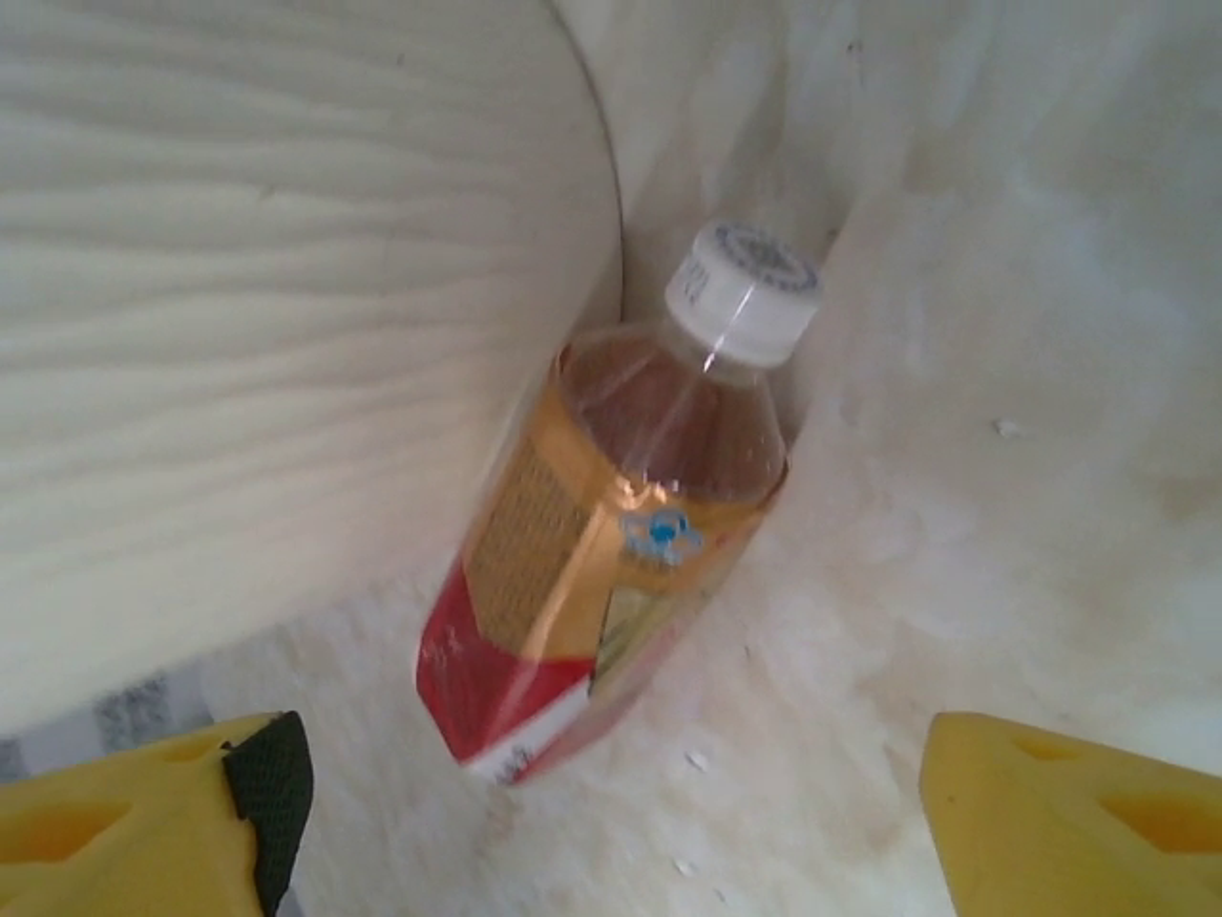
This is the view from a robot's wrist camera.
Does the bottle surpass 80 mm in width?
No.

